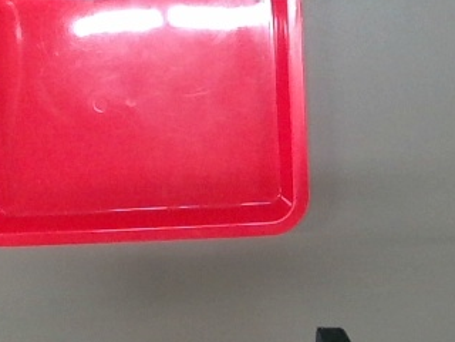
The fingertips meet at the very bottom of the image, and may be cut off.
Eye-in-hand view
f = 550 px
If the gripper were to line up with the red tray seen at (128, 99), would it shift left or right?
left
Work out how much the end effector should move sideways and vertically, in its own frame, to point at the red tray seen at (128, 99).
50 millimetres to the left, 59 millimetres up
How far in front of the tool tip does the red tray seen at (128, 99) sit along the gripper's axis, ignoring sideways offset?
around 386 millimetres
